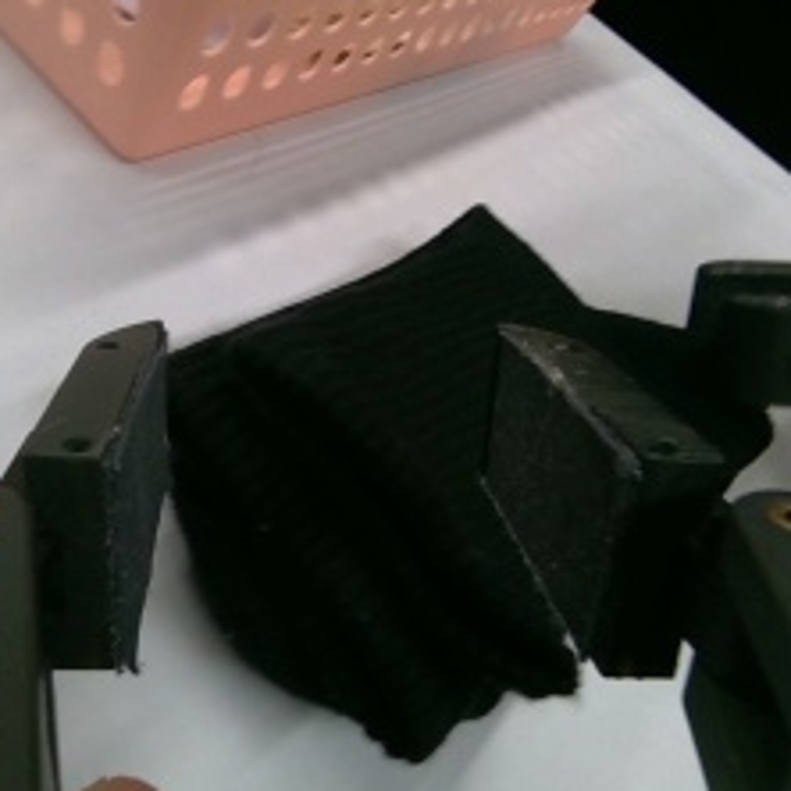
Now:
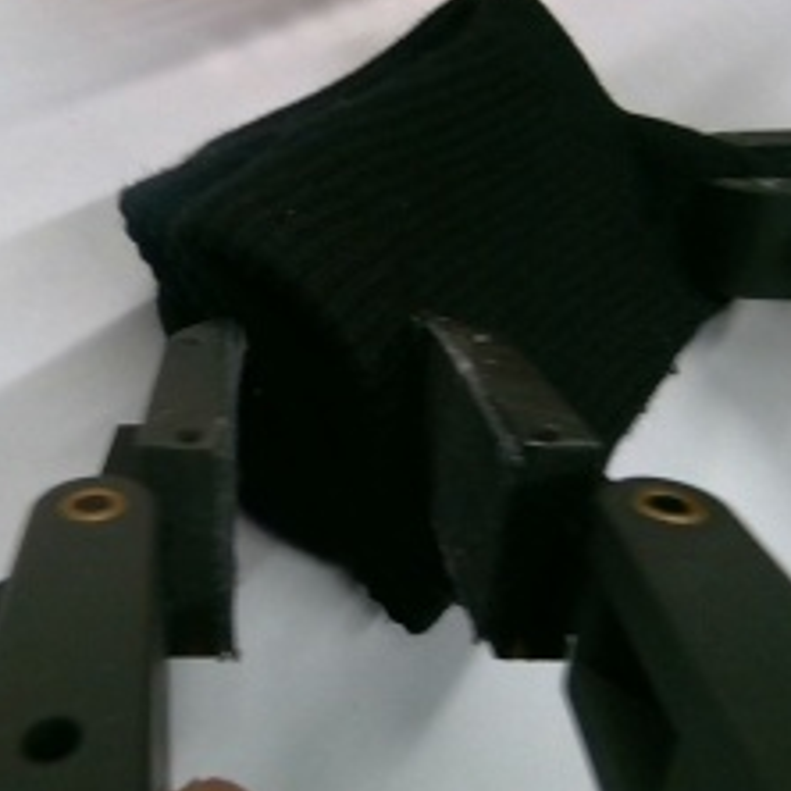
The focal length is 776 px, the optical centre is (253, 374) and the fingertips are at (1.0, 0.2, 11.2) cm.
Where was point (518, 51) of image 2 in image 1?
[498, 257]
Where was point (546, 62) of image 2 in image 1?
[523, 266]
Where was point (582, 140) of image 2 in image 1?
[565, 325]
